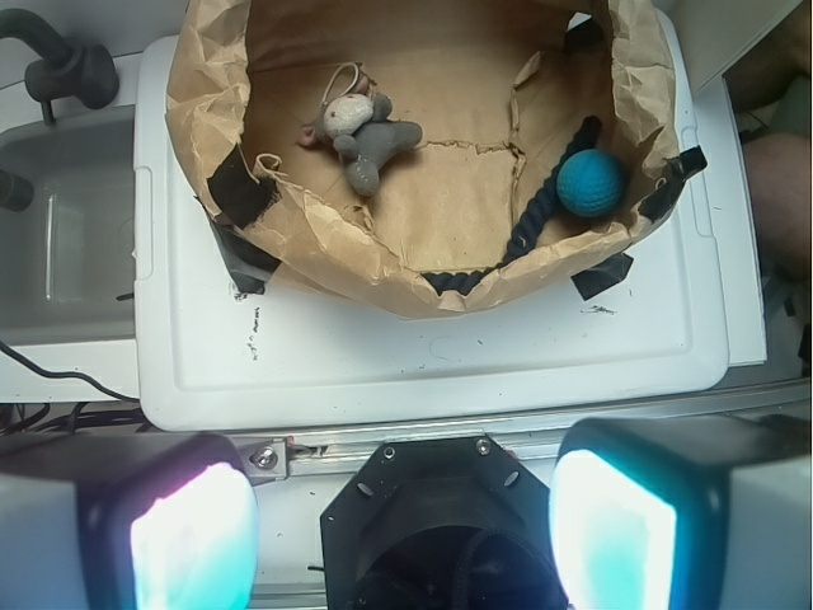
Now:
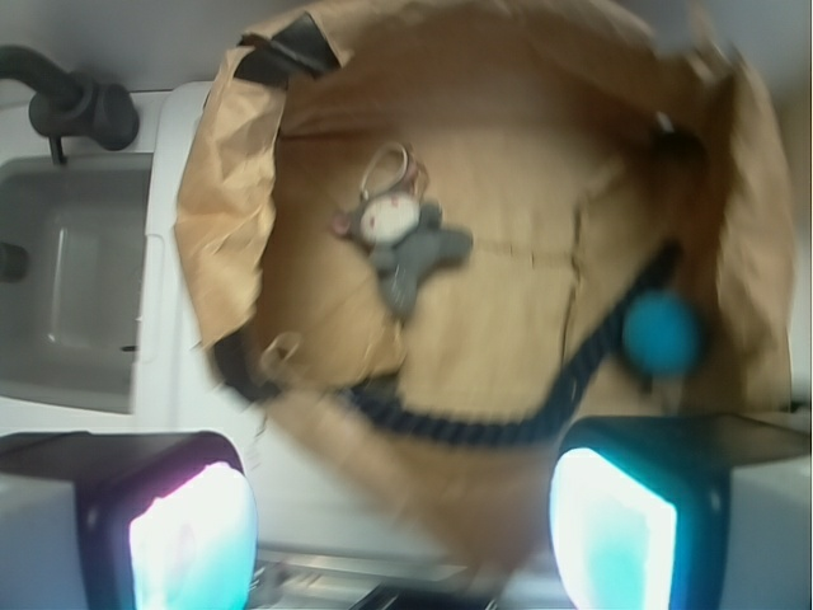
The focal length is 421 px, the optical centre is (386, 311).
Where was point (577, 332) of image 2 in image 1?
[522, 204]
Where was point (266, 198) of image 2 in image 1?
[241, 76]
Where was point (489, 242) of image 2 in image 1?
[437, 140]
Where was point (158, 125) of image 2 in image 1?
[137, 77]
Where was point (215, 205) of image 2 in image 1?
[200, 85]
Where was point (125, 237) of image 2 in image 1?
[112, 192]
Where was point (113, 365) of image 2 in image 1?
[111, 310]
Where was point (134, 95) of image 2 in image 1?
[114, 59]
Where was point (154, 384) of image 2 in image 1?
[153, 299]
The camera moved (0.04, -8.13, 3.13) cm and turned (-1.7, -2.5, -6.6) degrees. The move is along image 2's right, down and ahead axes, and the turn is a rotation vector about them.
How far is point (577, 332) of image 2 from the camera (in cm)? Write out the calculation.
Match in image 1: (522, 204)
Lens distortion: small
Corrected for the turn = (522, 204) rotated by (1.7, 2.5, 6.6) degrees = (556, 207)
Shift in y = 207 - 332 = -125 px
Pixels from centre = 207 - 311 = -104 px
Depth = (focal length * move down - pixels from centre * move ahead) / shift = (421 * (-8.13) - (-104) * 3.13) / (-125) = (-3422.73 - (-325.52)) / (-125) = -3097.21 / (-125) = 24.8 cm
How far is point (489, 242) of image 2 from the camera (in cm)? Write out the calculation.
Match in image 1: (437, 140)
Lens distortion: small
Corrected for the turn = (437, 140) rotated by (1.7, 2.5, 6.6) degrees = (477, 132)
Shift in y = 132 - 242 = -110 px
Pixels from centre = 132 - 311 = -179 px
Depth = (focal length * move down - pixels from centre * move ahead) / shift = (421 * (-8.13) - (-179) * 3.13) / (-110) = (-3422.73 - (-560.27)) / (-110) = -2862.46 / (-110) = 26.0 cm
